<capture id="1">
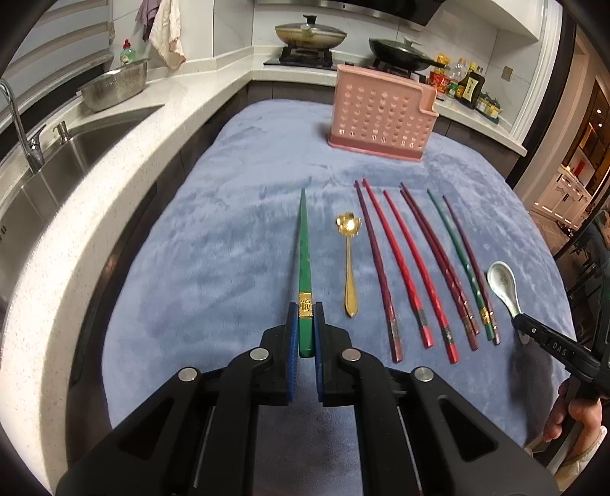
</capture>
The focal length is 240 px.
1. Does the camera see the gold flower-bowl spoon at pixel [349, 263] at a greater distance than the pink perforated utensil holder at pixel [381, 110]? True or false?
False
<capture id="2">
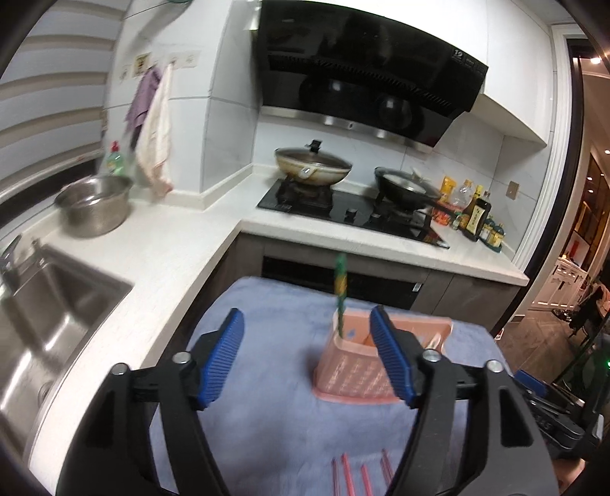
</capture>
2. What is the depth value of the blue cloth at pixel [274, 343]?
0.394 m
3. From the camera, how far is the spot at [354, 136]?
1.085 m
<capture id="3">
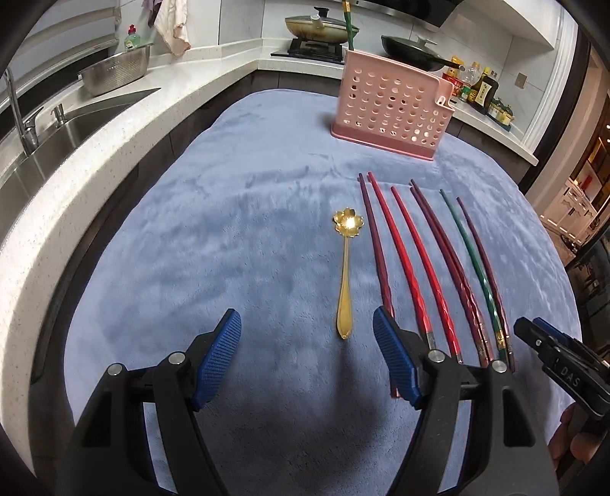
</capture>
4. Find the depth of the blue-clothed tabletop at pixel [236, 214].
0.207 m
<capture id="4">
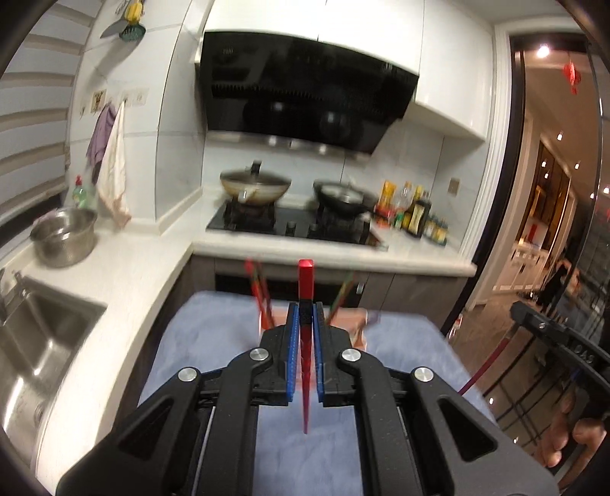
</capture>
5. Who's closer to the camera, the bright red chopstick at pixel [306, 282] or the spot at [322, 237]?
The bright red chopstick at pixel [306, 282]
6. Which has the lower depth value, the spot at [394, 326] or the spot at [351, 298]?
The spot at [394, 326]
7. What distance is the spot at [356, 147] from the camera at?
1.147 m
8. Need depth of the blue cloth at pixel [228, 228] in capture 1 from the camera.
0.242 m
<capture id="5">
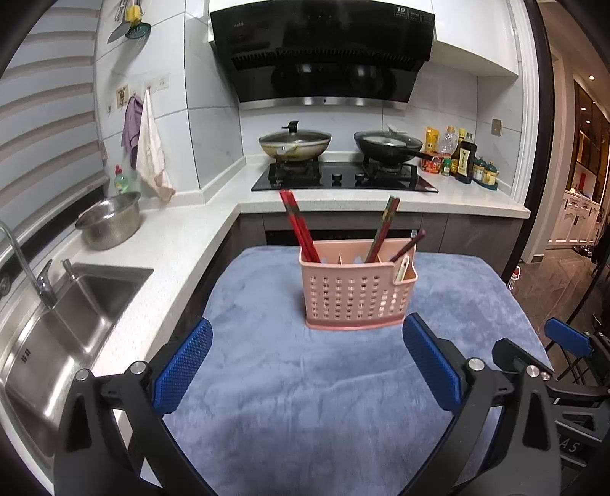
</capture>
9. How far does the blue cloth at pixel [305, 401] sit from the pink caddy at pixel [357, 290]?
0.184 m
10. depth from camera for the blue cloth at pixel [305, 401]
0.284 m
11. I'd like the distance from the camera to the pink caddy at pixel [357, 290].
0.344 m
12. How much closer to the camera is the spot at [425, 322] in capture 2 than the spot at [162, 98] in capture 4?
0.223 m
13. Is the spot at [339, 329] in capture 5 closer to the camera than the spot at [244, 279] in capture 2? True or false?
True
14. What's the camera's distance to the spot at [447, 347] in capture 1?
0.182 m
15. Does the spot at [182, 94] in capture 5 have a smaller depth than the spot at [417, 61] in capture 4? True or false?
True
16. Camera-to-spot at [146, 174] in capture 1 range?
0.253 m
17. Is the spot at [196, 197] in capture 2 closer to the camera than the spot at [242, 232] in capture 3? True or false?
False
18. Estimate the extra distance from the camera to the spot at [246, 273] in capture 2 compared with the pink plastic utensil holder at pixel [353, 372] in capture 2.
0.540 m
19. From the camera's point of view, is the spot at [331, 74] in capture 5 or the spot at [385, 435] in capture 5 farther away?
The spot at [331, 74] in capture 5
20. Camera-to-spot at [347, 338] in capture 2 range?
0.317 m
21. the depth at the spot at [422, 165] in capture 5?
1.113 m
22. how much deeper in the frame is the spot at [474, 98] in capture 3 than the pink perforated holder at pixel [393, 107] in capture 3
0.527 m
